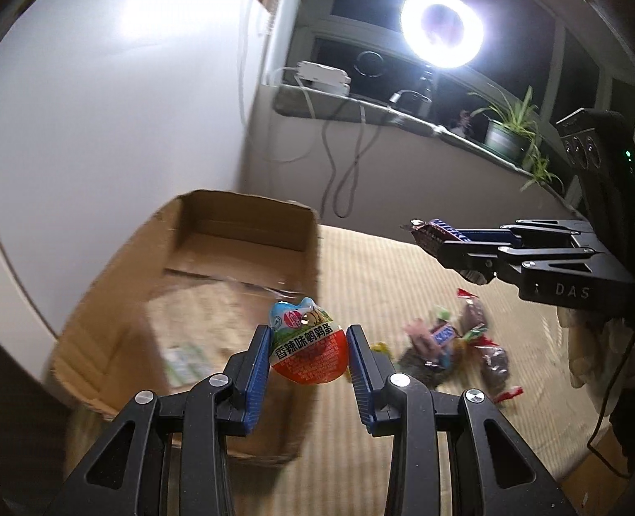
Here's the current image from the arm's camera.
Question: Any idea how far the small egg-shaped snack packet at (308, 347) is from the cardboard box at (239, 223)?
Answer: about 233 mm

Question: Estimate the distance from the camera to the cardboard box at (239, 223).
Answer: about 305 mm

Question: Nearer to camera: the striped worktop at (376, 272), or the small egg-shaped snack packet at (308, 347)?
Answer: the small egg-shaped snack packet

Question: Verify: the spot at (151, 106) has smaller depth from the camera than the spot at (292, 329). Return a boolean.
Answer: false

